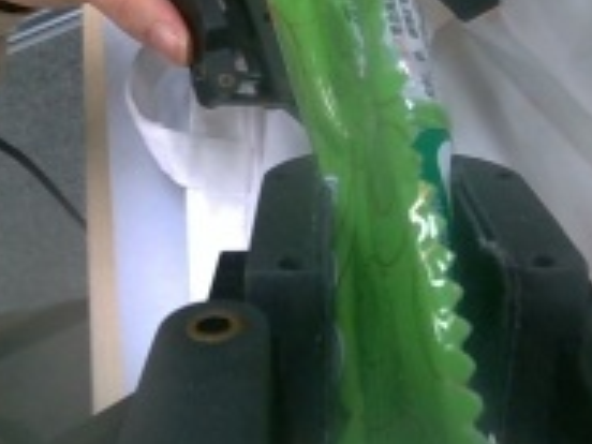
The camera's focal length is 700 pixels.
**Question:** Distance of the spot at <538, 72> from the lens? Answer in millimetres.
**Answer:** 298 mm.

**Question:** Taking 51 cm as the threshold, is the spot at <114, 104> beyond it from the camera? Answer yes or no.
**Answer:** No.

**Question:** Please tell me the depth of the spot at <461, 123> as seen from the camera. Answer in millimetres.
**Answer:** 299 mm.

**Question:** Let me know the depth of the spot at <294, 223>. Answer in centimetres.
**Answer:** 8.9 cm.

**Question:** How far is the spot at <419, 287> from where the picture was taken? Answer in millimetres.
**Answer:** 79 mm.

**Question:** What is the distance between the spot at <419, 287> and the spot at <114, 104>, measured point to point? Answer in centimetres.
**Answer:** 34.5 cm.

